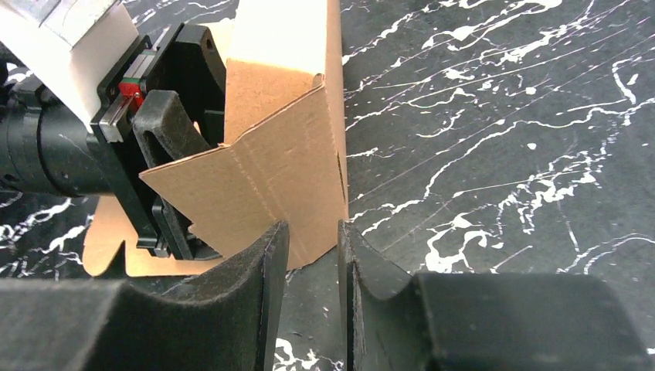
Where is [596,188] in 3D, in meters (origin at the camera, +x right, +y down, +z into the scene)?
(0.162, 0.000, 0.200)

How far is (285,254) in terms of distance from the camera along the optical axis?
5.18 inches

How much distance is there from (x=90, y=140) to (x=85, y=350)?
0.422 feet

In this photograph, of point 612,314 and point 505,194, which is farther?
point 505,194

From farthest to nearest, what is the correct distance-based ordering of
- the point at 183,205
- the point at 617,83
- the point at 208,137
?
the point at 617,83, the point at 208,137, the point at 183,205

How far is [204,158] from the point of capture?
114 millimetres

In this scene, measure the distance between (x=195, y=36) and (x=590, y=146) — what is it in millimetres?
243

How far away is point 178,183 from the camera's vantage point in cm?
12.3

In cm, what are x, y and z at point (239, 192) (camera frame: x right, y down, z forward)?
(-3.5, 0.2, 13.4)

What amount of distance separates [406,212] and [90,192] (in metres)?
0.177

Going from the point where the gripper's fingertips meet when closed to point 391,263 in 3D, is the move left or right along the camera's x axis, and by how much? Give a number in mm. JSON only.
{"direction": "right", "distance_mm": 26}

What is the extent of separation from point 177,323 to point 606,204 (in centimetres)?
23.7

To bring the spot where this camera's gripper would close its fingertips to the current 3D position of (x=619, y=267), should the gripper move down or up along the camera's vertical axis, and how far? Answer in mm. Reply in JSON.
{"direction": "down", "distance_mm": 24}

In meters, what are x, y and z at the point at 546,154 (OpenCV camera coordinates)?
(0.142, -0.023, 0.216)

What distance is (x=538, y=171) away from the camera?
0.212 metres

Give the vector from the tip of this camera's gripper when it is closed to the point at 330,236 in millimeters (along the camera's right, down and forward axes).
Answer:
(10, 10, 48)

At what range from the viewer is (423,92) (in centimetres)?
25.9

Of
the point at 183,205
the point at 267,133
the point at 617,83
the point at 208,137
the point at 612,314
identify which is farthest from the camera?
the point at 617,83

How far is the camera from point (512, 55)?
0.851 feet

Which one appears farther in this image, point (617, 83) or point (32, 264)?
point (32, 264)

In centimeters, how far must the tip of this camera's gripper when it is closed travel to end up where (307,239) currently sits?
3.8

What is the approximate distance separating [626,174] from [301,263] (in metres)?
0.204

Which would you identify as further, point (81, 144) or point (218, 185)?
point (81, 144)

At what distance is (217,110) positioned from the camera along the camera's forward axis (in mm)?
186

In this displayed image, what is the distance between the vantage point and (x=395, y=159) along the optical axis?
23.6cm

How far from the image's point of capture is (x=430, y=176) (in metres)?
0.225

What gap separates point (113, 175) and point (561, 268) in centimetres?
23.1
